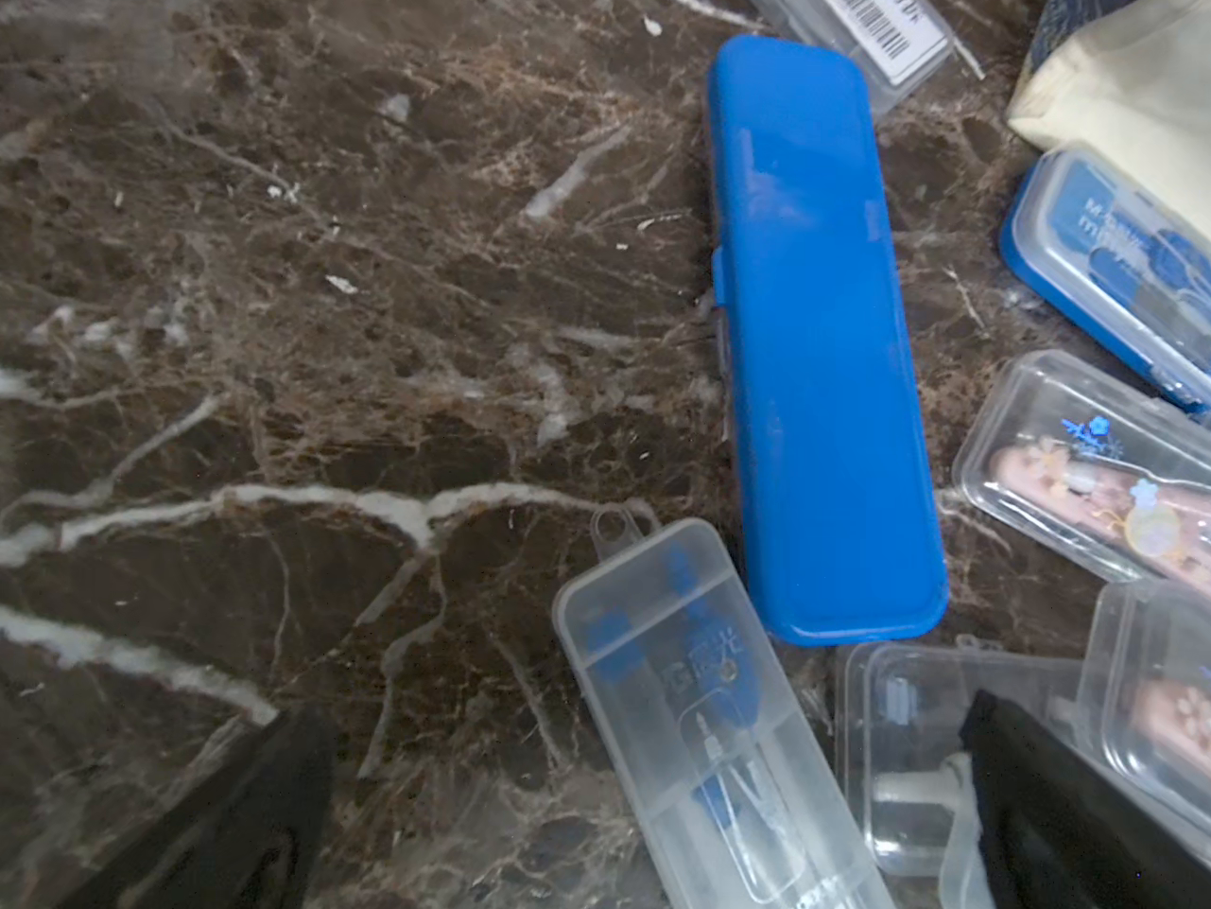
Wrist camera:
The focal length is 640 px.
[request] Measure the blue case for me, longest side. (Unit: cm) Digits only.
[reply] 15.8
[request] what depth is the blue case at
(Unit: cm) Digits only.
[reply] 16.8
